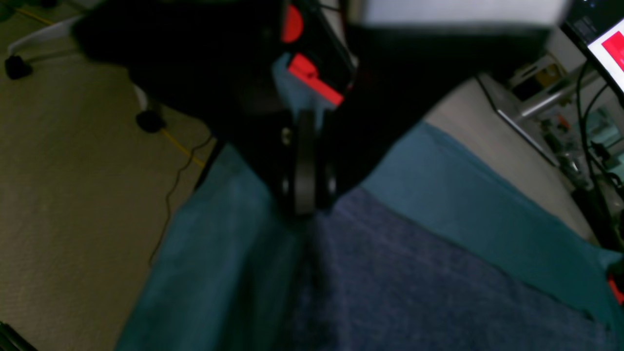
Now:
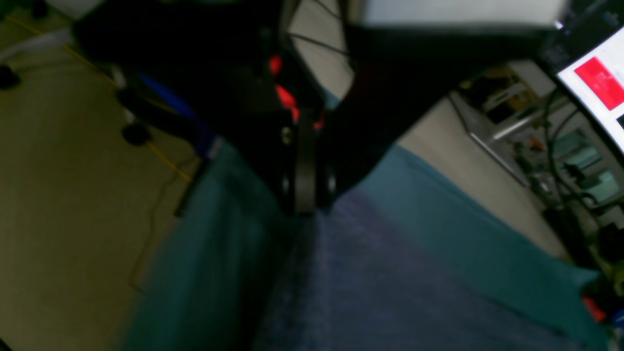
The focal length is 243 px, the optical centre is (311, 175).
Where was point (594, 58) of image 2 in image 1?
[618, 33]
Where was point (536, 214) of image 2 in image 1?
[566, 195]
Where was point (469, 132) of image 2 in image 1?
[496, 109]
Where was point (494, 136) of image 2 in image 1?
[522, 113]
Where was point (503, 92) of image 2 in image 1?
[531, 66]
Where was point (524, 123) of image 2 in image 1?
[554, 98]
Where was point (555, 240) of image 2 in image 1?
[583, 221]
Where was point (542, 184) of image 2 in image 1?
[572, 163]
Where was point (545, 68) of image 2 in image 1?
[575, 40]
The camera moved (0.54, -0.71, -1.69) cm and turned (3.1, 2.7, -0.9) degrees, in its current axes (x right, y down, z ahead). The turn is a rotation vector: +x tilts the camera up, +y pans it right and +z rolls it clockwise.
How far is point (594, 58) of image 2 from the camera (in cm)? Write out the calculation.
In image 1: (618, 33)
Lens distortion: too large to triangulate
Depth ≈ 53.6 cm
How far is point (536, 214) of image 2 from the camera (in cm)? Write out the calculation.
In image 1: (566, 195)
Lens distortion: too large to triangulate
Depth ≈ 57.8 cm
